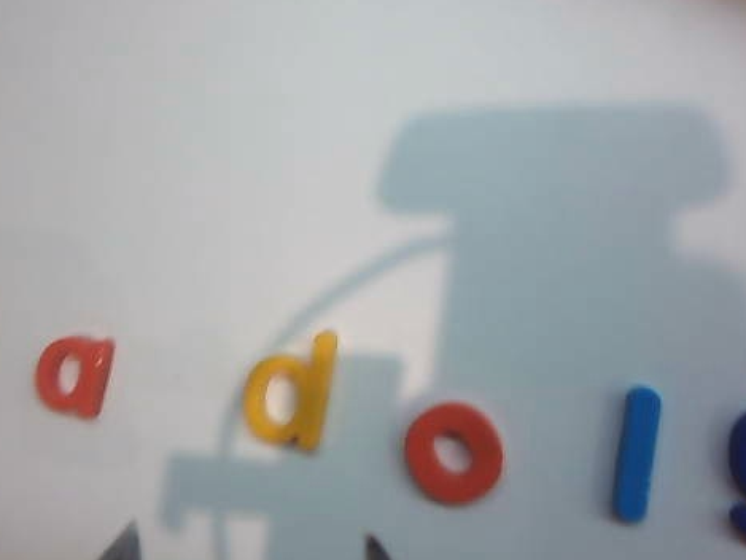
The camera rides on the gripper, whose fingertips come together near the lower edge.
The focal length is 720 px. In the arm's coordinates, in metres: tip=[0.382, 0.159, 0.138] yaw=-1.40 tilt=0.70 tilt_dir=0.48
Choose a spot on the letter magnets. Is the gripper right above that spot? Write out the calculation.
Letter magnets: pixel (291, 390)
Going straight down, the gripper lands at: (381, 450)
Offset right in the image ≈ -0.025 m
Offset up in the image ≈ 0.014 m
Image right, in the arm's axes = (cos(yaw), sin(yaw)) = (cos(-1.40), sin(-1.40)) = (0.170, -0.985)
Image up, in the arm's axes = (-sin(yaw), cos(yaw)) = (0.985, 0.170)
Move = offset right * image right + offset up * image up = -0.025 * (0.170, -0.985) + 0.014 * (0.985, 0.170) = (0.010, 0.027) m
New position = tip + move = (0.382, 0.159) + (0.010, 0.027) = (0.392, 0.186) m
Distance to move = sqrt(0.010^2 + 0.027^2) = 0.029 m
Lined up (within 0.02 m)? 0.029 >= 0.02, so no
